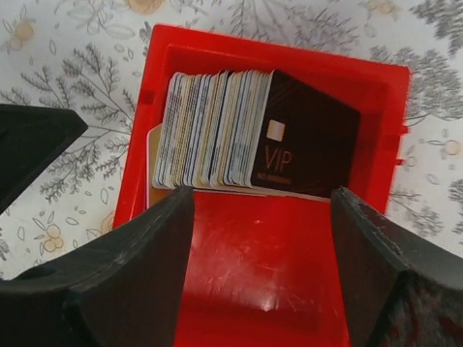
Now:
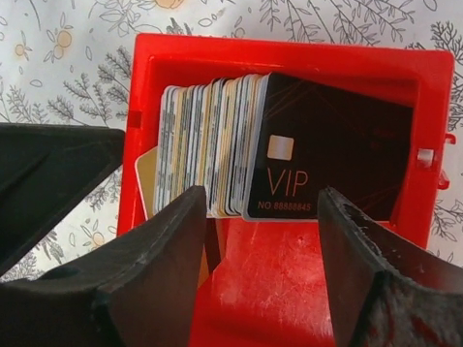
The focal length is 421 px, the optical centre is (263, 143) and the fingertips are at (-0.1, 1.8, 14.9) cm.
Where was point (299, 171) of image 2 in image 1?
[286, 152]
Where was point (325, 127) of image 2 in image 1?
[307, 115]
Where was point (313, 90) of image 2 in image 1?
[299, 88]
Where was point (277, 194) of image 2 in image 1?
[270, 168]
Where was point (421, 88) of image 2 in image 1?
[388, 94]
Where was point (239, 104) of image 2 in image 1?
[243, 93]
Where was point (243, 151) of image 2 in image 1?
[244, 131]
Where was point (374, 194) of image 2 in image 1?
[330, 177]
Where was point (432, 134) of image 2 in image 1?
[394, 129]
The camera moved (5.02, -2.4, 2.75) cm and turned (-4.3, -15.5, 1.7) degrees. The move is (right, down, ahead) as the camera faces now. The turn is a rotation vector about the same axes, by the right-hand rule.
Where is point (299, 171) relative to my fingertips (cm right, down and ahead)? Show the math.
Same point in image 1: (286, 152)
Lens distortion: small
Corrected for the turn = (286, 152) rotated by (4.3, 15.5, -1.7) degrees = (405, 117)
Parallax in x = 405 − 299 = 106 px
Pixels from centre = 405 − 263 = 142 px
Depth = (focal length × move right − pixels from centre × move ahead) / parallax = (421 × 5.02 − 142 × 2.75) / 106 = (2113.42 − 390.5) / 106 = 1722.92 / 106 = 16.3 cm
Right of the camera = (x − centre x) × depth / focal length = (299 − 263) × 16.3 / 421 = 1.4 cm
Down from the camera = (y − centre y) × depth / focal length = (171 − 143) × 16.3 / 421 = 1.1 cm
From the fingertips = (right, down, depth) − fingertips = (1.4, 1.1, 16.3) − (-0.1, 1.8, 14.9) = (1.5, -0.7, 1.4) cm
Between the fingers? maybe
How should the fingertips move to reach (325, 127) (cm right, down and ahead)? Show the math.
Same point in image 1: (307, 115)
Lens distortion: small
Corrected for the turn = (307, 115) rotated by (4.3, 15.5, -1.7) degrees = (428, 77)
Parallax in x = 428 − 325 = 103 px
Pixels from centre = 428 − 263 = 165 px
Depth = (focal length × move right − pixels from centre × move ahead) / parallax = (421 × 5.02 − 165 × 2.75) / 103 = (2113.42 − 453.75) / 103 = 1659.67 / 103 = 16.1 cm
Right of the camera = (x − centre x) × depth / focal length = (325 − 263) × 16.1 / 421 = 2.4 cm
Down from the camera = (y − centre y) × depth / focal length = (127 − 143) × 16.1 / 421 = -0.6 cm
From the fingertips = (right, down, depth) − fingertips = (2.4, -0.6, 16.1) − (-0.1, 1.8, 14.9) = (2.5, -2.4, 1.2) cm
Between the fingers? no
